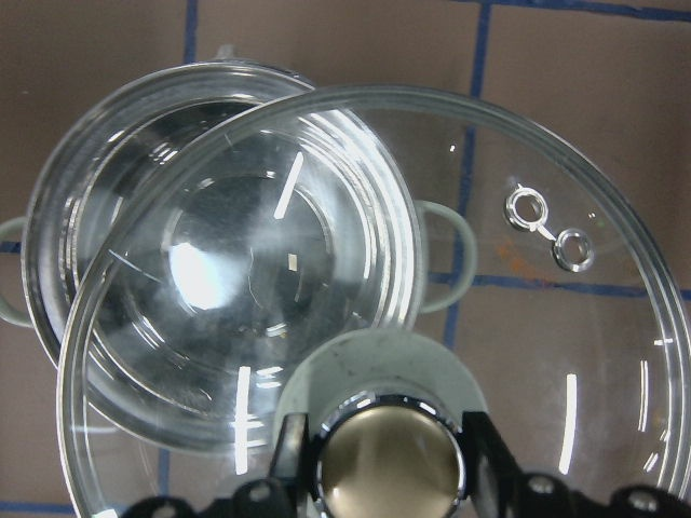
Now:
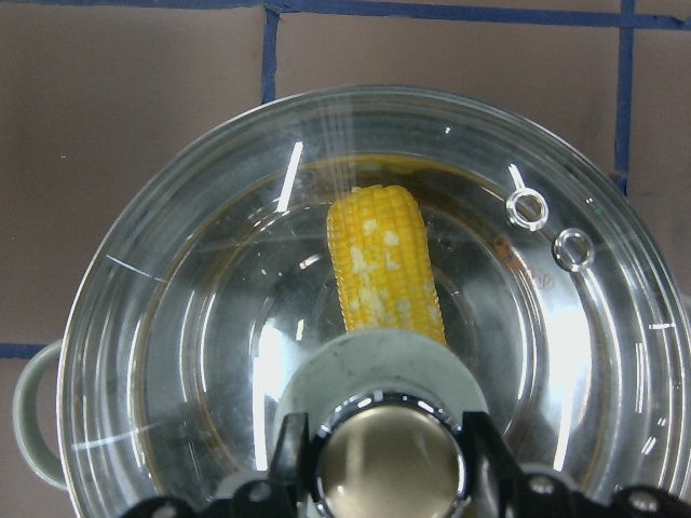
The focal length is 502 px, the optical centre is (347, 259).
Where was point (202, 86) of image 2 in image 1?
[137, 38]
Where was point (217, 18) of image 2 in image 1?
out of view
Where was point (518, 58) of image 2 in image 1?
[394, 25]
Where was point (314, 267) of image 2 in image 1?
[214, 185]
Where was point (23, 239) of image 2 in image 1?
out of view
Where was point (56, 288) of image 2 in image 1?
[22, 196]
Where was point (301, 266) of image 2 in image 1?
[204, 183]
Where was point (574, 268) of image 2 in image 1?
moved
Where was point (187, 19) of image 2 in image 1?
out of view
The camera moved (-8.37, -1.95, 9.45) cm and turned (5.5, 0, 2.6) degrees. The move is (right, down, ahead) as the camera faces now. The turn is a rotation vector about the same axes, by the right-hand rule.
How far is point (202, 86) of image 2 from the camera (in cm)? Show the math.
Match in image 1: (137, 38)
Lens distortion: small
Corrected for the turn = (137, 38) rotated by (-5.5, 0, -2.6) degrees = (136, 103)
Parallax in x = 136 - 202 = -66 px
Pixels from centre = 136 - 347 = -211 px
Depth = (focal length * move right - pixels from centre * move ahead) / parallax = (502 * (-8.37) - (-211) * 9.45) / (-66) = (-4201.74 - (-1993.95)) / (-66) = -2207.79 / (-66) = 33.5 cm
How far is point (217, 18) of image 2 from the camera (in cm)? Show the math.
Match in image 1: out of view, so can't triangulate
Depth by eye ~ 33.3 cm
